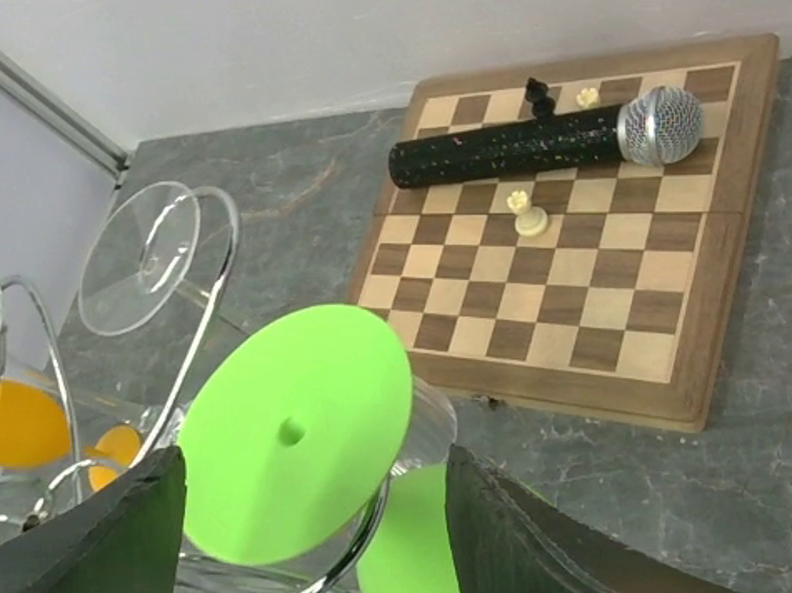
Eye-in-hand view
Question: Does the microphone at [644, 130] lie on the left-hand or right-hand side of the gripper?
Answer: right

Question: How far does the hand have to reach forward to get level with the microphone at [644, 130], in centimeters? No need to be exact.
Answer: about 34 centimeters

